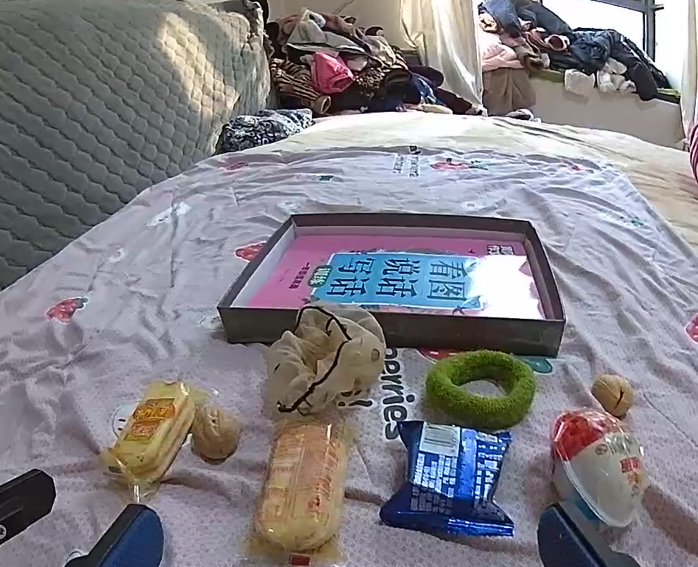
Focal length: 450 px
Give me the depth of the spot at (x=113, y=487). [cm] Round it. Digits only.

24

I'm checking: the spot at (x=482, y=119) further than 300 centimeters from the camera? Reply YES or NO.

NO

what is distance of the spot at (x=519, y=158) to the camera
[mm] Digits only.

917

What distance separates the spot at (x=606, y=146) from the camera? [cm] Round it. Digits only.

122

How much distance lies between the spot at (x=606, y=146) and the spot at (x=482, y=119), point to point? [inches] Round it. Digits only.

19

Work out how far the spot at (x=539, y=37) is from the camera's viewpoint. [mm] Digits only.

2464

